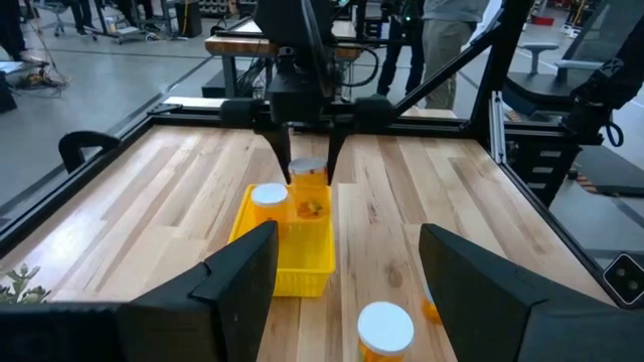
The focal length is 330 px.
Relative to the gripper, is the yellow basket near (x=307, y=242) on the left?
[1] No
[2] Yes
=> [2]
Give the along-axis distance from the fingertip plane to the round white cap near (x=385, y=325).
[1] 11.3 cm
[2] 16.2 cm
=> [1]
Robot, how far up or down in your own frame do you need to shift to line up with the yellow basket?
[1] down: 16.5 cm
[2] up: 16.5 cm
=> [1]
Would a move to the left bring the gripper in line with the round white cap near (x=385, y=325)?
[1] Yes
[2] No
=> [2]
fingertips to the yellow basket, forward component along the gripper's axis only?
[1] 28.2 cm
[2] 101.2 cm
[3] 66.1 cm
[4] 43.2 cm
=> [1]
